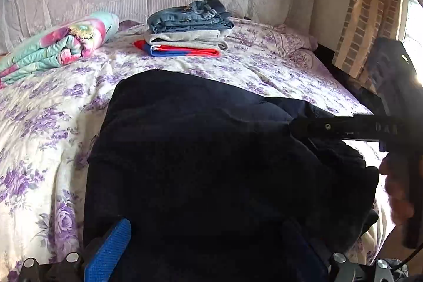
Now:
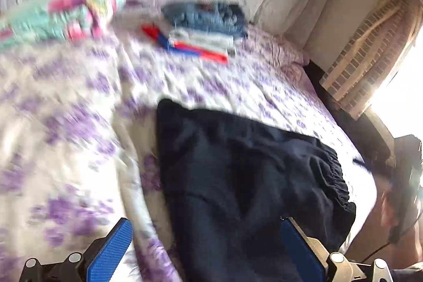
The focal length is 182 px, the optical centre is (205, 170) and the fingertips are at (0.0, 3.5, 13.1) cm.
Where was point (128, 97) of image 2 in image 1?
[95, 96]
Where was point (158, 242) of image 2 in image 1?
[66, 206]
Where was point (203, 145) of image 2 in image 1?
[143, 112]
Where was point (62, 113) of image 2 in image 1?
[36, 116]
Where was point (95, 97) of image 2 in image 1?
[65, 100]
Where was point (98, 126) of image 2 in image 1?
[58, 120]
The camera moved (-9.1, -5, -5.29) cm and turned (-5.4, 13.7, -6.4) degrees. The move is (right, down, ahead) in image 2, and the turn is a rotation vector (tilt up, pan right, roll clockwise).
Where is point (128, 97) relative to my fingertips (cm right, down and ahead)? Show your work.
Same point in image 1: (95, 96)
Lens distortion: too large to triangulate
Depth ≈ 21.6 cm
Right of the camera ≈ -10.4 cm
Down from the camera ≈ -9.8 cm
From the fingertips = (right, down, depth) - fingertips = (-10.4, -9.8, 21.6) - (0.0, 3.5, 13.1) = (-10.4, -13.3, 8.5) cm
Between the fingers? no
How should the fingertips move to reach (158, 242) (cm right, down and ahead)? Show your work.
Same point in image 1: (66, 206)
Lens distortion: too large to triangulate
Depth ≈ 13.2 cm
Right of the camera ≈ -3.7 cm
Down from the camera ≈ 5.6 cm
From the fingertips = (right, down, depth) - fingertips = (-3.7, 5.6, 13.2) - (0.0, 3.5, 13.1) = (-3.7, 2.1, 0.1) cm
Between the fingers? no
